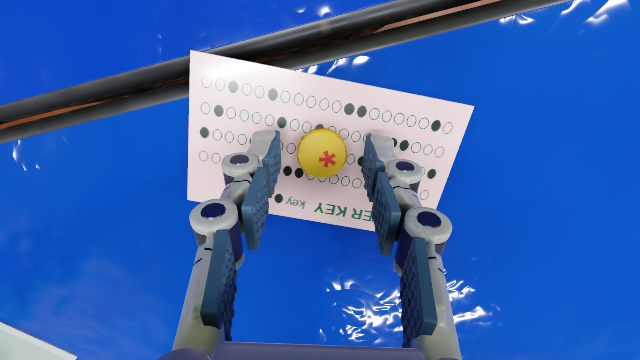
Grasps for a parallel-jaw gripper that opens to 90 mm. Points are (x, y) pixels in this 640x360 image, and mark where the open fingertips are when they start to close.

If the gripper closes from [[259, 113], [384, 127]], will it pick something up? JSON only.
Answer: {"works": false, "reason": "slips"}

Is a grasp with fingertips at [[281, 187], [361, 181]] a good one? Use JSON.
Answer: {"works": false, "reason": "slips"}

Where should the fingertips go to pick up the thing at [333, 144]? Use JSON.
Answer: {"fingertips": [[278, 151], [366, 152]]}

